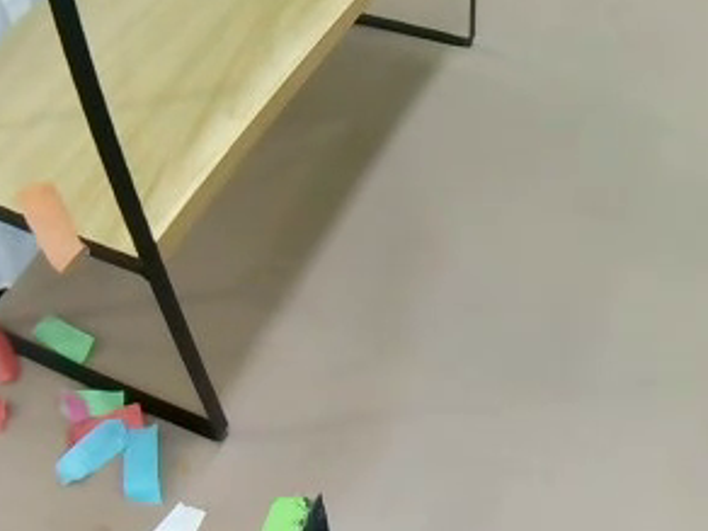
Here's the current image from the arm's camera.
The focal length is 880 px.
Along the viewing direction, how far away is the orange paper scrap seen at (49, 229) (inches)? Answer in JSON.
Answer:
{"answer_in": 15.9}
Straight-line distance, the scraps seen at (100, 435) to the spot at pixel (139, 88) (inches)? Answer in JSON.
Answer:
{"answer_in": 8.1}
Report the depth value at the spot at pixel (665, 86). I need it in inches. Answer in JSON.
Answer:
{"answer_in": 26.5}
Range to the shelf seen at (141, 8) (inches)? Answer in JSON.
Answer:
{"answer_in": 20.2}
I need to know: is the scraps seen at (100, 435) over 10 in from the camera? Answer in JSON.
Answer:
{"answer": true}
